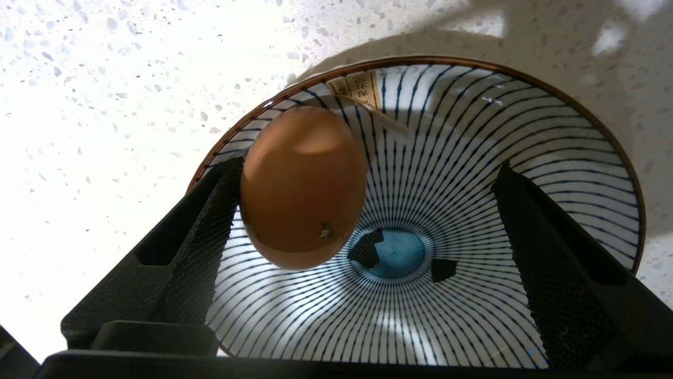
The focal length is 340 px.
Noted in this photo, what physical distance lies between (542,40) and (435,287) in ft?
0.38

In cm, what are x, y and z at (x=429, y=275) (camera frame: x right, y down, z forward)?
(4.6, 4.3, 16.8)

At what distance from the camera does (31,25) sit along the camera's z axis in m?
0.12

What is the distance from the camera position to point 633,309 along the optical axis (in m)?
0.07

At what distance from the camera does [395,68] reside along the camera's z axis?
120 mm

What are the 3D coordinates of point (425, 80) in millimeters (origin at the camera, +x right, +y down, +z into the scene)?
(32, -39, 123)

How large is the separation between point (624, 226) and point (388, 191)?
3.56 inches

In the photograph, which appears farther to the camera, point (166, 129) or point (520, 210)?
point (166, 129)

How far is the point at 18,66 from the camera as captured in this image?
13.2 centimetres

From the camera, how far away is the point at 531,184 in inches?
4.21

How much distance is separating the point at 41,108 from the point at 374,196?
14.3 cm

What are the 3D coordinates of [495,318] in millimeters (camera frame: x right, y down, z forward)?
(77, 63, 165)

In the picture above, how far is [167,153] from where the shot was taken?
14.8 cm

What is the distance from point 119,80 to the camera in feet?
0.44

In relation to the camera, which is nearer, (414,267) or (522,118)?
(522,118)

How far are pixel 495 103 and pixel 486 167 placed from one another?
0.03 metres

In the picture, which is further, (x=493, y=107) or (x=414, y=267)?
(x=414, y=267)

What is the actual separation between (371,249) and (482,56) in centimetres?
9.4

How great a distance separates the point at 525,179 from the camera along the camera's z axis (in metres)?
0.11

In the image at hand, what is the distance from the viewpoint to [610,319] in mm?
68

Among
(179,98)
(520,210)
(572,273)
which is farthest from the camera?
(179,98)

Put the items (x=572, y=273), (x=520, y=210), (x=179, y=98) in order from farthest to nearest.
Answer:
(x=179, y=98) → (x=520, y=210) → (x=572, y=273)
